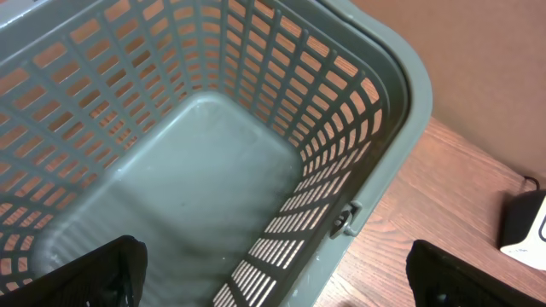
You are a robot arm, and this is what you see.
Prompt: Distance of the grey basket seen at column 401, row 95 from the lens?
Response: 230 mm

Prompt: Right or left: which way to slide the gripper toward the grey basket seen at column 401, row 95?
Response: right

Prompt: To get the grey basket seen at column 401, row 95 straight ahead of the gripper, up or down in its camera view?
Response: up

